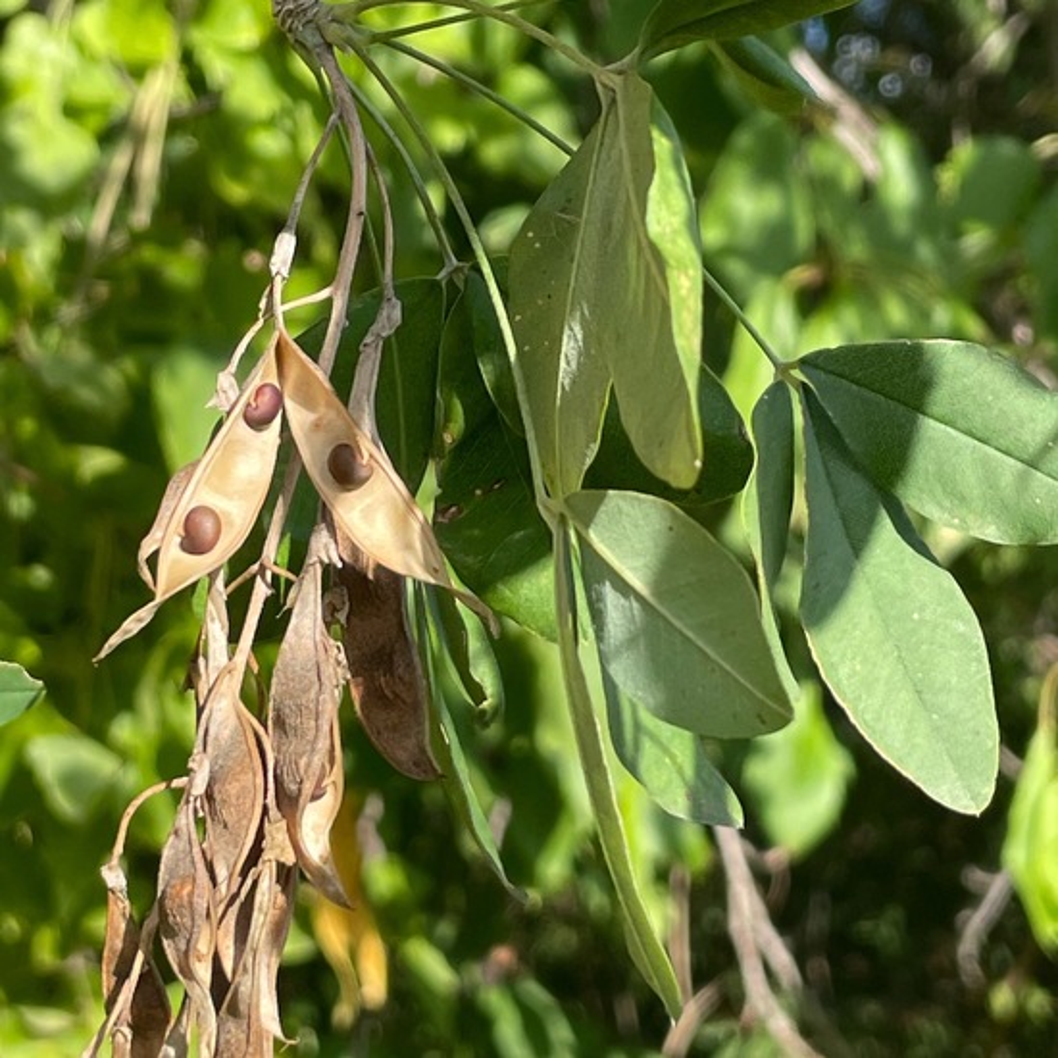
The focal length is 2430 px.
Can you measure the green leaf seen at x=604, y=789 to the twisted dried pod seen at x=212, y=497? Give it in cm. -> 5.6 cm or so.
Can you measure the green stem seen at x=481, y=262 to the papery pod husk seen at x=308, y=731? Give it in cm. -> 6.9 cm or so.
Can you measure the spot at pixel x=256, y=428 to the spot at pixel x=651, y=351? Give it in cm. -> 5.3 cm or so.
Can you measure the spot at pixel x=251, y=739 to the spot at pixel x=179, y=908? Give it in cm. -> 2.0 cm or so.
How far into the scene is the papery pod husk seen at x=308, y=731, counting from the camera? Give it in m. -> It's 0.266 m away.
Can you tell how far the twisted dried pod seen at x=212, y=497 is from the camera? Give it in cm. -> Approximately 27.3 cm.
